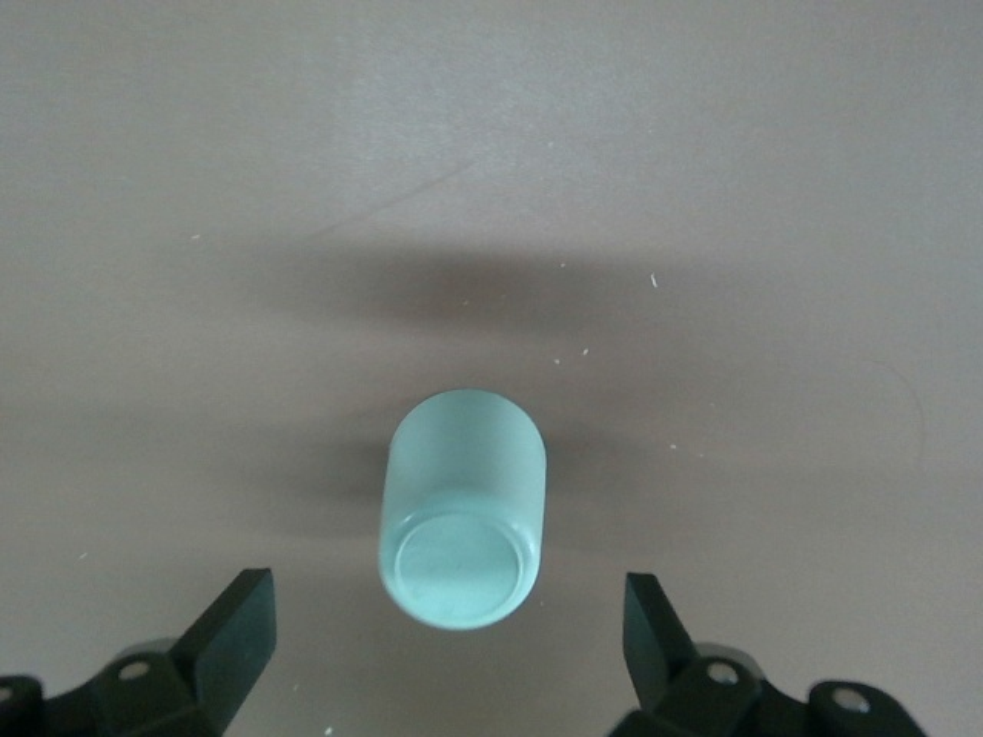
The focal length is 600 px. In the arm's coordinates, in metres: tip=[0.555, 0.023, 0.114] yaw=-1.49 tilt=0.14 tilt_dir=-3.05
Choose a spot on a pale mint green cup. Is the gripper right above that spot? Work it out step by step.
Pale mint green cup: pixel (466, 472)
Where the gripper would land: (460, 531)
Offset right in the picture: about 0.001 m
Offset up in the picture: about 0.013 m
Picture right, in the arm's axes = (cos(yaw), sin(yaw)) = (cos(-1.49), sin(-1.49)) = (0.081, -0.997)
Picture up, in the arm's axes = (-sin(yaw), cos(yaw)) = (0.997, 0.081)
Move = offset right * picture right + offset up * picture up = 0.001 * (0.081, -0.997) + 0.013 * (0.997, 0.081) = (0.013, 0.000) m
New position = tip + move = (0.555, 0.023) + (0.013, 0.000) = (0.568, 0.023) m
Length of the move = sqrt(0.013^2 + 0.000^2) = 0.013 m
Lined up (within 0.02 m)? 0.013 < 0.02, so yes
